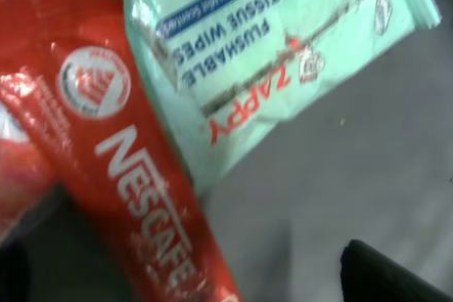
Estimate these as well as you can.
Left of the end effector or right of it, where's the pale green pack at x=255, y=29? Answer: Right.
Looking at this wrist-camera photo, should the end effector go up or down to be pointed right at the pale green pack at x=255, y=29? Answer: Up.
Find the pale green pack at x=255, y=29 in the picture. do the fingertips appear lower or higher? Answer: Lower.
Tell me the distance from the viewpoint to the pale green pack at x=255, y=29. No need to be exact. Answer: About 9 cm.
